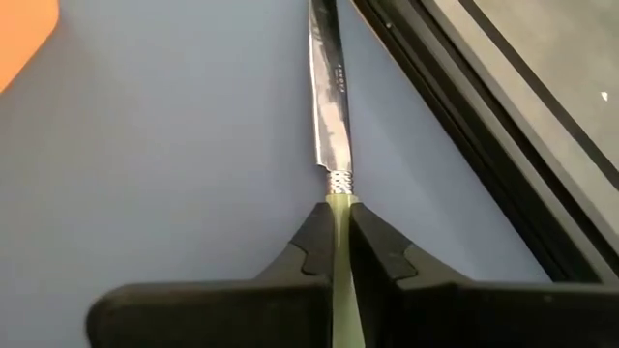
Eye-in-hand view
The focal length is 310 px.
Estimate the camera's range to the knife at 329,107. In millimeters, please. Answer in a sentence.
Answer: The knife at 329,107 lies at roughly 117 millimeters from the camera.
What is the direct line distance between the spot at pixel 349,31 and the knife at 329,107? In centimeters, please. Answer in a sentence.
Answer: The direct distance between the spot at pixel 349,31 and the knife at 329,107 works out to 4.6 centimeters.
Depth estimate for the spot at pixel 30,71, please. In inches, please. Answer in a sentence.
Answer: The range from the camera to the spot at pixel 30,71 is 4.4 inches.
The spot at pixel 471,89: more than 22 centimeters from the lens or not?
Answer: no
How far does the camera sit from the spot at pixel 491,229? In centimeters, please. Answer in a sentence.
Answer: Looking through the camera, the spot at pixel 491,229 is about 11.9 centimeters away.
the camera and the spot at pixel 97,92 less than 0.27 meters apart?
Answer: yes
